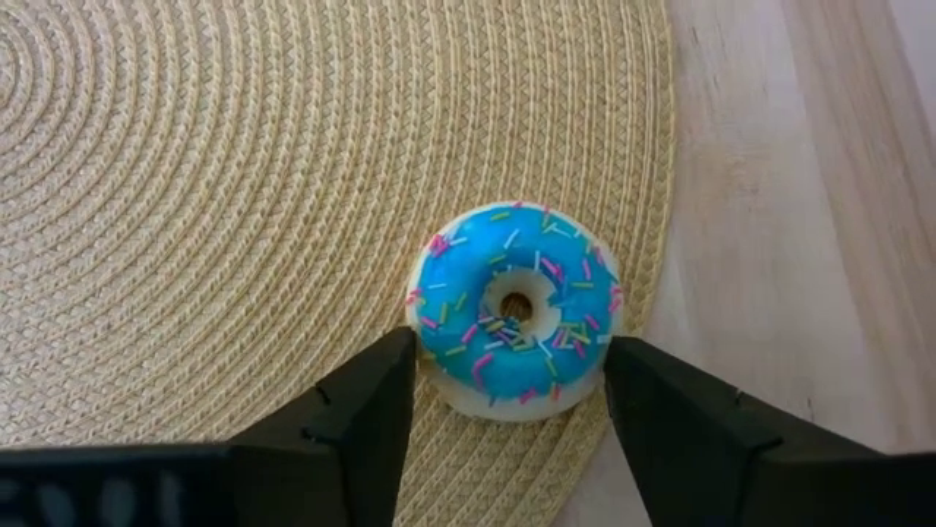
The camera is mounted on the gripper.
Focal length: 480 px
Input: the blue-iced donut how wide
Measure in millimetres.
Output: ~45 millimeters.
